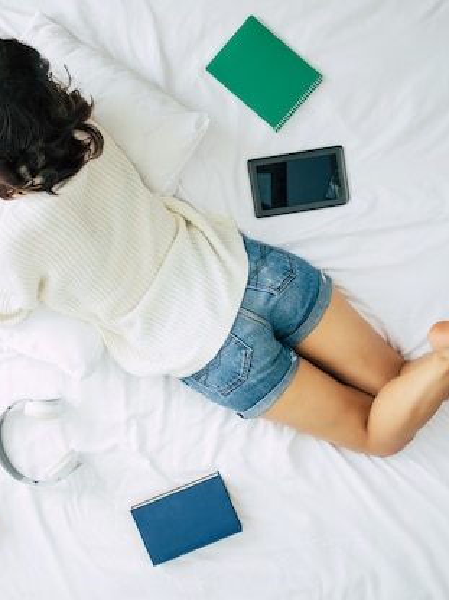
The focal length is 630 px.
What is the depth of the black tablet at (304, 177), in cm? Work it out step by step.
Opposite edges: (250, 189), (347, 174)
Actual size: about 21.2 cm
Size in pixels = sqrt((347 - 250)^2 + (189 - 174)^2) = 98 px
Depth = focal length * actual size / size in pixels = 630 * 21.2 / 98 = 136.3 cm
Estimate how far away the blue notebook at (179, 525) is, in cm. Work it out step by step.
Opposite edges: (140, 537), (231, 500)
Actual size: about 20.6 cm
Size in pixels = sqrt((231 - 140)^2 + (537 - 500)^2) = 98 px
Depth = focal length * actual size / size in pixels = 630 * 20.6 / 98 = 132.4 cm
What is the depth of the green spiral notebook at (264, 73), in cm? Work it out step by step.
Opposite edges: (227, 40), (301, 105)
Actual size: about 21.5 cm
Size in pixels = sqrt((301 - 227)^2 + (105 - 40)^2) = 98 px
Depth = focal length * actual size / size in pixels = 630 * 21.5 / 98 = 138.2 cm
